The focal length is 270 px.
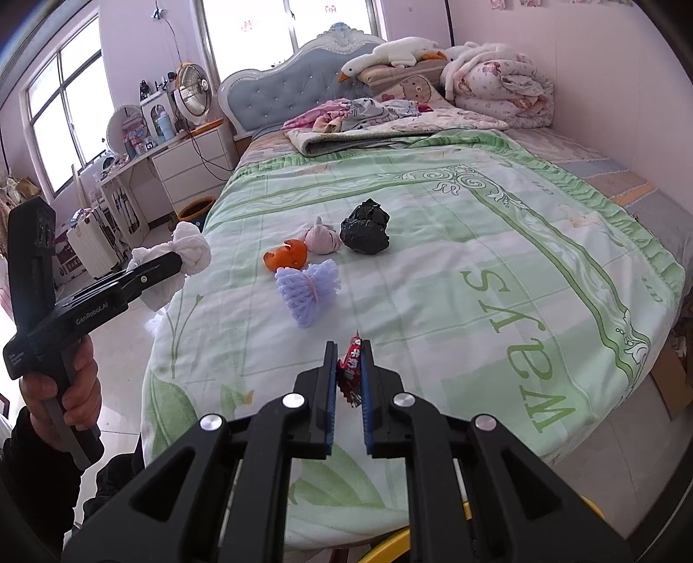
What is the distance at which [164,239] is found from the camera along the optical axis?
189.5 cm

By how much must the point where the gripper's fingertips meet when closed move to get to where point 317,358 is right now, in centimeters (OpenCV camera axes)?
(-3.2, 4.1, 13.0)

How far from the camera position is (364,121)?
0.961 metres

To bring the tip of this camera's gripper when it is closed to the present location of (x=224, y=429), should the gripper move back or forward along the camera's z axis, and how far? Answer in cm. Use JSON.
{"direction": "back", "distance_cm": 6.9}

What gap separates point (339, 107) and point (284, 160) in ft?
1.493

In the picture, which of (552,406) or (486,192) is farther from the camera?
(486,192)

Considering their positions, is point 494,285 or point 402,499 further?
point 494,285

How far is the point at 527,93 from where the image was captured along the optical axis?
91.0cm

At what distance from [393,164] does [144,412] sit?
2.441 ft

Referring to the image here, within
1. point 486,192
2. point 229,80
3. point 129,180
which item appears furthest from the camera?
point 129,180

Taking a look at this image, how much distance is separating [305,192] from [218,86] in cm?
200.0

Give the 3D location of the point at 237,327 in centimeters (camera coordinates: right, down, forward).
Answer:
(-13.7, 5.7, 30.6)

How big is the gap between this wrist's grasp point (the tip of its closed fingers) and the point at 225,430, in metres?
0.077

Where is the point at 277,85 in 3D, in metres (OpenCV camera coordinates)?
(-0.535, -1.478, 1.559)

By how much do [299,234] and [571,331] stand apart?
414 millimetres

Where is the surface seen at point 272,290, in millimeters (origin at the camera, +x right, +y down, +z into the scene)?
(-102, 12, 349)

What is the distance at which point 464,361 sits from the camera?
0.238m

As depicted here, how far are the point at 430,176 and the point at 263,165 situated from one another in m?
0.558

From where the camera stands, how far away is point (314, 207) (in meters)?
0.523

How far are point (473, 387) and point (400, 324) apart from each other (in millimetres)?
104

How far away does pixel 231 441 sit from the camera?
0.200 ft

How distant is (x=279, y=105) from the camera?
1654mm

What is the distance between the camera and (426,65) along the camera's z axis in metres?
1.275

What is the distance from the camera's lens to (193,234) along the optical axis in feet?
0.677

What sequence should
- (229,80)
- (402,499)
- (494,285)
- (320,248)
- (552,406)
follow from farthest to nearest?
(229,80) > (320,248) > (494,285) > (552,406) > (402,499)

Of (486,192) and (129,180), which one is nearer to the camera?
(486,192)

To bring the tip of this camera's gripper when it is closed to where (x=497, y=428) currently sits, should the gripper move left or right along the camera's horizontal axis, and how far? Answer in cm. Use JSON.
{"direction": "right", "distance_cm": 4.0}
